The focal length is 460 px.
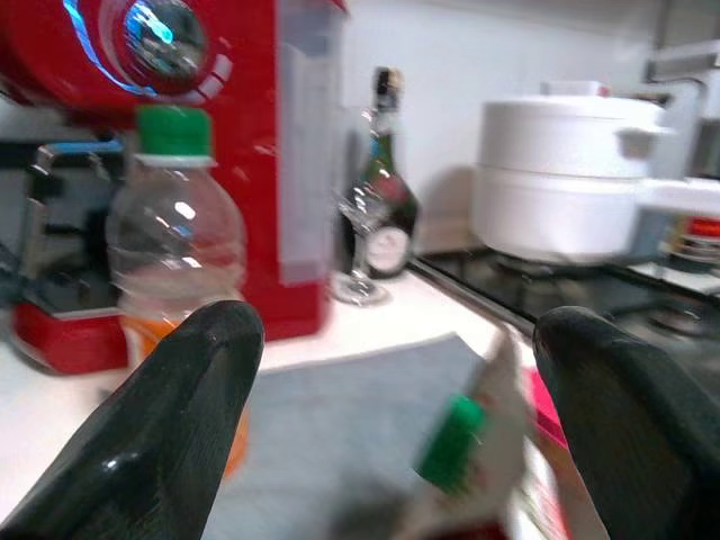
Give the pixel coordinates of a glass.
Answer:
[360, 242]

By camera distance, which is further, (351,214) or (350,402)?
(351,214)

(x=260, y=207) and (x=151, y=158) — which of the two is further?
(x=260, y=207)

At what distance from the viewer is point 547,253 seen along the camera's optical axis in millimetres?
482

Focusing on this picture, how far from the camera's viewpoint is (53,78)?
0.261 metres

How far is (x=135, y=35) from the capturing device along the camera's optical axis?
267 millimetres

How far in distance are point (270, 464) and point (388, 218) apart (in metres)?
0.315

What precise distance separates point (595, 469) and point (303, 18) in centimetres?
32.7

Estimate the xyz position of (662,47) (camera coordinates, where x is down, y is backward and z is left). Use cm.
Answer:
(-41.5, -83.7, -55.4)

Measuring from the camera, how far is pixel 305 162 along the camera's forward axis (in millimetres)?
354

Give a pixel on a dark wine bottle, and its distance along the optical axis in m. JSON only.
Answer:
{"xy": [385, 191], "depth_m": 0.503}

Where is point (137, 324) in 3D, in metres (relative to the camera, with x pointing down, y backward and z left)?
(0.023, -0.204, 0.100)

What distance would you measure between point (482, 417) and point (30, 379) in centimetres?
34.4

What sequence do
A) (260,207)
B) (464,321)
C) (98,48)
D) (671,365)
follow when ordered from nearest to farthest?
(671,365) → (98,48) → (260,207) → (464,321)

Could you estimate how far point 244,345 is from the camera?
87 mm

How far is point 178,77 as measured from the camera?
285mm

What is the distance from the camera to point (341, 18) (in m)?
0.341

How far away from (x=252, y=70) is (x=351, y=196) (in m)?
0.207

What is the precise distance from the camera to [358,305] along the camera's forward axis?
0.479 m
